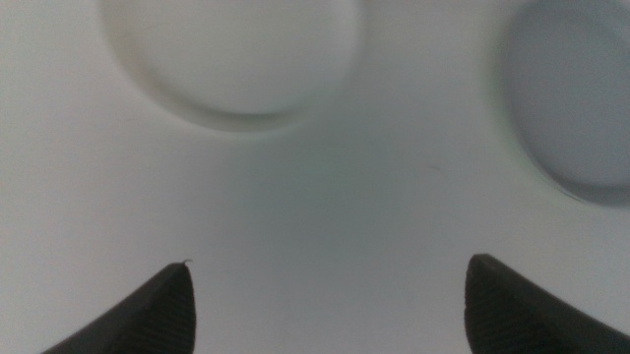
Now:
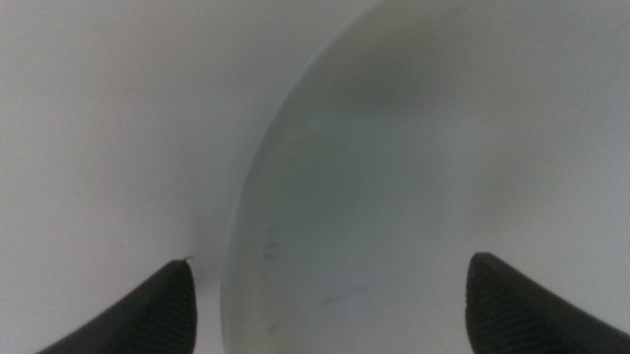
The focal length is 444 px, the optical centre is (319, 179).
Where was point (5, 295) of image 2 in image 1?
[20, 17]
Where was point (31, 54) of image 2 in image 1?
out of view
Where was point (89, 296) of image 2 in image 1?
[54, 20]
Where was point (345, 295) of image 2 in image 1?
[167, 30]
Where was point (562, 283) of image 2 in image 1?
[275, 37]
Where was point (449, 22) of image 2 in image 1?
out of view
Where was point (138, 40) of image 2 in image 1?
out of view
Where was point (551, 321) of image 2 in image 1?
on the gripper
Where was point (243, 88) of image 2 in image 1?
out of view
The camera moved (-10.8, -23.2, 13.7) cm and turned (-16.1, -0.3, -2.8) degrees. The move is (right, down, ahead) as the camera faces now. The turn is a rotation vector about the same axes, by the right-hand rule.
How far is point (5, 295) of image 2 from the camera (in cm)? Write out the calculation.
Match in image 1: (20, 17)
Lens distortion: small
Without the rotation = (20, 17) rotated by (16.1, 0.3, 2.8) degrees = (-14, -162)
Disparity in y = -162 - 295 = -457 px
Pixels from centre = -162 - 179 = -341 px
Depth = (focal length * move down - pixels from centre * move ahead) / disparity = (444 * (-23.2) - (-341) * 13.7) / (-457) = (-10300.8 - (-4671.7)) / (-457) = -5629.1 / (-457) = 12.3 cm
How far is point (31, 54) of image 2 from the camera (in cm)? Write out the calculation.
Match in image 1: out of view, so can't triangulate
Depth: about 11.7 cm
